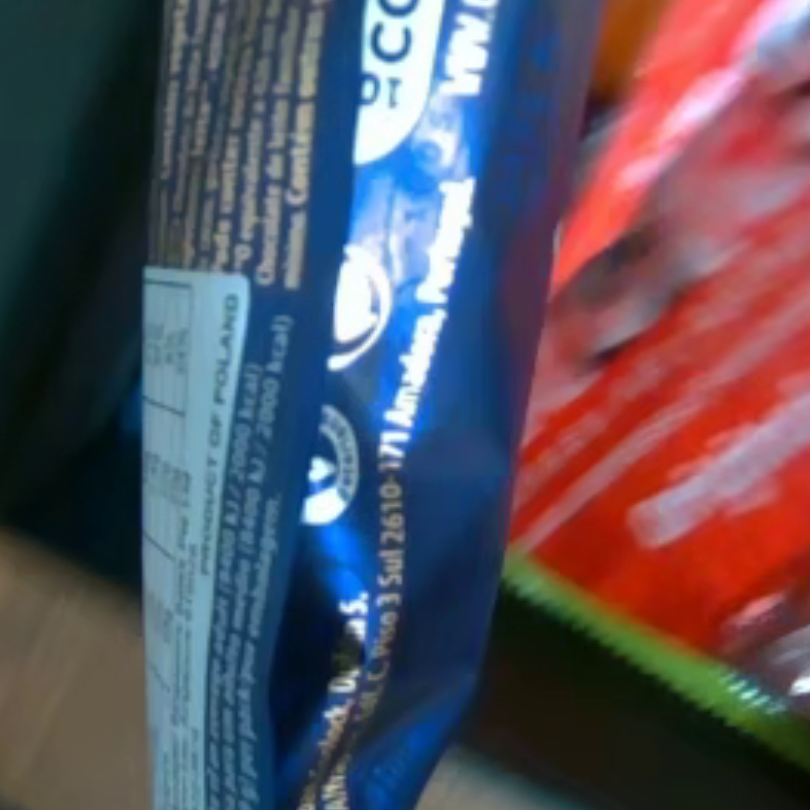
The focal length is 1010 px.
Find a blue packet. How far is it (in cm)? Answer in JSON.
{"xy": [375, 100], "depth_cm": 5.5}
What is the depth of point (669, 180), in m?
0.118
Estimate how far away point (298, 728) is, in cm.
6.2
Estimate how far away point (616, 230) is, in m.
0.123
